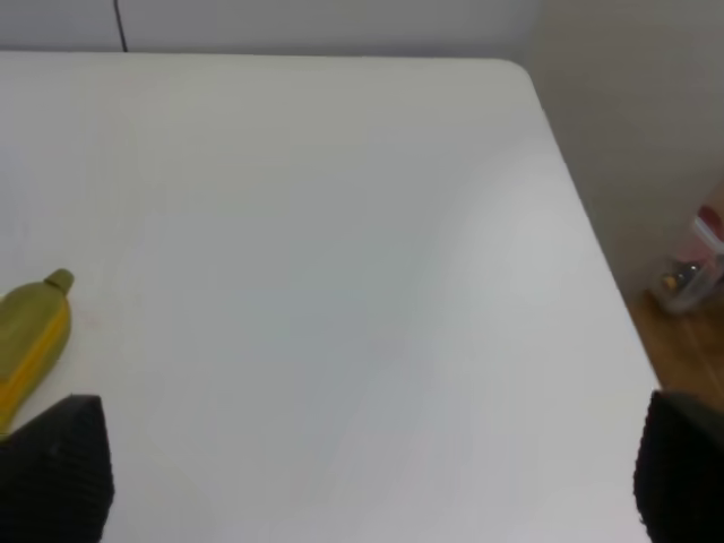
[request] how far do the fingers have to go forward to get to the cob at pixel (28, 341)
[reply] Around 10.3 in.
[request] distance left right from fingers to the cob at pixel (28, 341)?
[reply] 7.8 in left.
